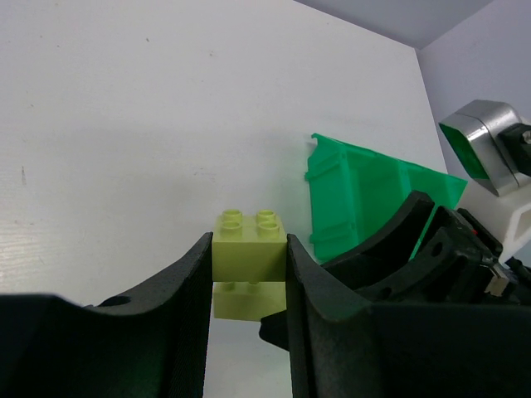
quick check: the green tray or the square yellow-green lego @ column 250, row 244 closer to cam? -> square yellow-green lego
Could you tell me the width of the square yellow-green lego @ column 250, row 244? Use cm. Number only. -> 3.0
